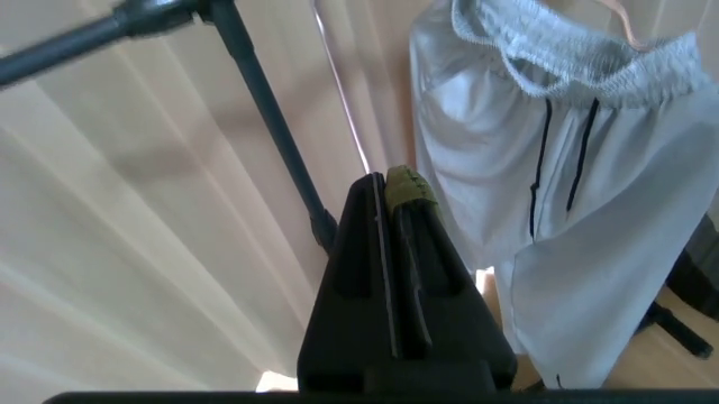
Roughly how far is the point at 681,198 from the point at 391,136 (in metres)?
0.419

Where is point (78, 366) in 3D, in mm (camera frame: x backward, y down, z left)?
(-702, 328, 545)

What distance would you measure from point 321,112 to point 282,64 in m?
0.096

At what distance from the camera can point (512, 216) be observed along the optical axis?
0.530m

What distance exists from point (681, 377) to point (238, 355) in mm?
1113

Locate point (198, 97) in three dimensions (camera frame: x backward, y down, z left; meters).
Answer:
(-0.497, -0.141, 0.216)

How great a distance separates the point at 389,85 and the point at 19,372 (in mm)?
839

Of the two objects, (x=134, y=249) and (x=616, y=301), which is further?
(x=134, y=249)

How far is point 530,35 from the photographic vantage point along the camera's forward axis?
1.175 ft

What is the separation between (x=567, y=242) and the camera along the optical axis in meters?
0.475

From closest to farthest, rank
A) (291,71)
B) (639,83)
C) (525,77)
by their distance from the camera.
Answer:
(639,83), (525,77), (291,71)

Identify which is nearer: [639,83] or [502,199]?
[639,83]

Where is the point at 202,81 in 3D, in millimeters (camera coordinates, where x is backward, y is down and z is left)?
(-489, -160, 207)

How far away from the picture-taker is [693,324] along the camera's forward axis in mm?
949

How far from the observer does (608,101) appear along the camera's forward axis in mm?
317

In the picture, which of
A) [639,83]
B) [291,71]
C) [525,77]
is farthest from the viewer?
[291,71]

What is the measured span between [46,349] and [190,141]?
1.629ft

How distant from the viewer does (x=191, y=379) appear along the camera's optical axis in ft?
2.873

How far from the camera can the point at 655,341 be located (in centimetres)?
96.1

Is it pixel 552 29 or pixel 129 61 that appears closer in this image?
pixel 552 29

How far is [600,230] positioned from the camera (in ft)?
1.348

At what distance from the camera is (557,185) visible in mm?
422

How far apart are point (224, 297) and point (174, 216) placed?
23.5cm
